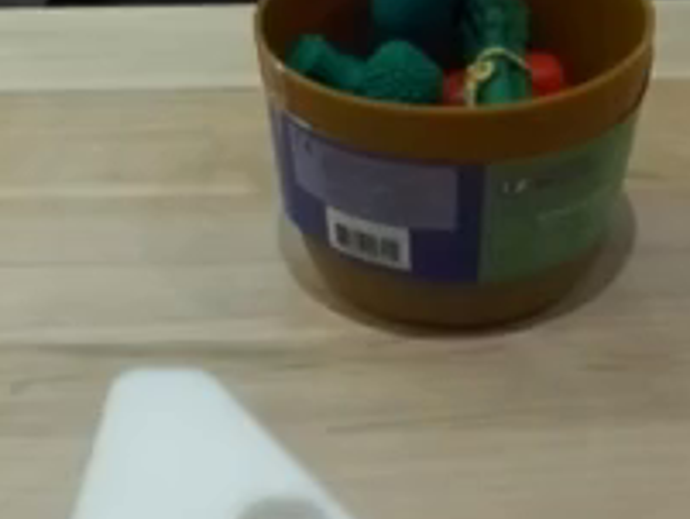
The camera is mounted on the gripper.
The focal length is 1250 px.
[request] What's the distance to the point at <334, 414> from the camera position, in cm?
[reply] 42.0 cm.
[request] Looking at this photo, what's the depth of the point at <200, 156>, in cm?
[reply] 55.3 cm.
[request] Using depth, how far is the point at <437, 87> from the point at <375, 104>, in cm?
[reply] 6.0 cm.
